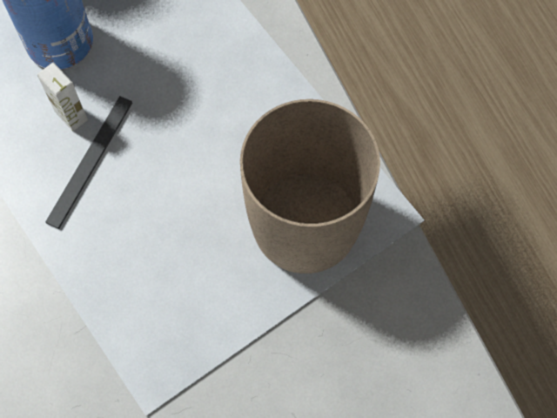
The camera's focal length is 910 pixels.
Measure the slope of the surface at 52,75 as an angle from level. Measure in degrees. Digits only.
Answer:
0
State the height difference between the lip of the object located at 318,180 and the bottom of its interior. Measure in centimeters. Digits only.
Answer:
10.3
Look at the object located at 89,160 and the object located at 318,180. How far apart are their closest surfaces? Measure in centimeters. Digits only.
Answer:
12.1
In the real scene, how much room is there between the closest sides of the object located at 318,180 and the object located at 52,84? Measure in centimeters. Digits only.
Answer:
14.1
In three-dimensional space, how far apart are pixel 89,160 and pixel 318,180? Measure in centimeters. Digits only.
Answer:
17.0
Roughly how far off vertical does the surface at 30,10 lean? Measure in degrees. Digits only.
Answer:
0
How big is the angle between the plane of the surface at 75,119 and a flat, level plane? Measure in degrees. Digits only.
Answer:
90
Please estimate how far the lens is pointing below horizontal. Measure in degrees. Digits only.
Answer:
68
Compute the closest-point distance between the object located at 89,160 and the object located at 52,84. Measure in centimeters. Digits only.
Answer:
1.3
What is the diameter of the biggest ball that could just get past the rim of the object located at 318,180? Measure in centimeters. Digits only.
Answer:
8.3
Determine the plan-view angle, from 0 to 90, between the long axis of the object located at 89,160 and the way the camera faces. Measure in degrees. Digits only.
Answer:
24
